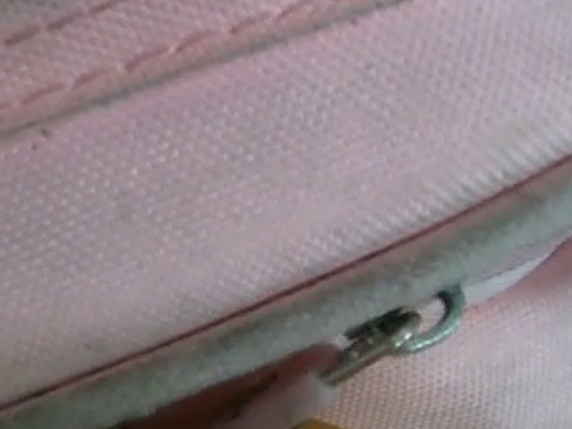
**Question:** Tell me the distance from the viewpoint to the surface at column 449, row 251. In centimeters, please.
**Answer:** 7.3 cm

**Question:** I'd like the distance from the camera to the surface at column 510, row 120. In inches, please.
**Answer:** 2.9 in

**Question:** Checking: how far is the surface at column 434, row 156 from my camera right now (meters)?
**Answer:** 0.072 m

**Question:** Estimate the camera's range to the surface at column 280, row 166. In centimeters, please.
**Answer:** 6.8 cm

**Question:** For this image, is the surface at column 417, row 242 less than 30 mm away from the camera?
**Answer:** Nope

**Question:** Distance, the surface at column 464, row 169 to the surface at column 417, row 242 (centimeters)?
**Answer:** 0.8 cm

